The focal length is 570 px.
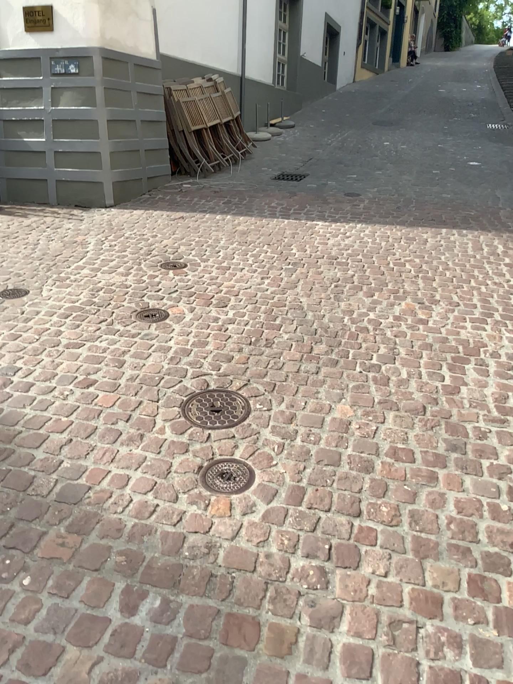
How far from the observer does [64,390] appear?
2510 mm

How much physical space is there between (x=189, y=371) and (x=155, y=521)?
940 mm

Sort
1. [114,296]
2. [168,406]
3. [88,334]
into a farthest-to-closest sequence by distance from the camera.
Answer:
[114,296] → [88,334] → [168,406]

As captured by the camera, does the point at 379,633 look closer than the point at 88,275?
Yes

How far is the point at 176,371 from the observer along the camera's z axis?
8.85ft

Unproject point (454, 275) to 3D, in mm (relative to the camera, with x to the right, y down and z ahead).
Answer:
(1373, -409, 3924)

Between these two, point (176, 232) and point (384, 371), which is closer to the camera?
point (384, 371)

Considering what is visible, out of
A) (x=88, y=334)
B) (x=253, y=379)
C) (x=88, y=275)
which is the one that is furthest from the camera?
(x=88, y=275)

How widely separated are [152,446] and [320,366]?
38.0 inches

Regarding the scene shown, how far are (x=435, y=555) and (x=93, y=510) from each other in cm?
112

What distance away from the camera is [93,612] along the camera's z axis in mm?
1572

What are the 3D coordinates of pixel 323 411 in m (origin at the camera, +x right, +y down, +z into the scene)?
(0.29, 0.33, 2.45)

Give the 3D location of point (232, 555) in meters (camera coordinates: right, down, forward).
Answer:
(-0.07, 0.68, 1.76)

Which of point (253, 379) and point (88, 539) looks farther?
point (253, 379)

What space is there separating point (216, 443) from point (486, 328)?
179 centimetres

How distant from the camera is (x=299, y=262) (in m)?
4.09

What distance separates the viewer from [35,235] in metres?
4.62

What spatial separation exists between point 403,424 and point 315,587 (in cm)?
92

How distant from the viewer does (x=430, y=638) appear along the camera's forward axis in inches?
60.6

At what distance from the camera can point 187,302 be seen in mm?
3385

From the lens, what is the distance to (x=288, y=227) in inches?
195

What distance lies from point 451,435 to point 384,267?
1.93m

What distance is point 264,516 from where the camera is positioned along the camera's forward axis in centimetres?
191
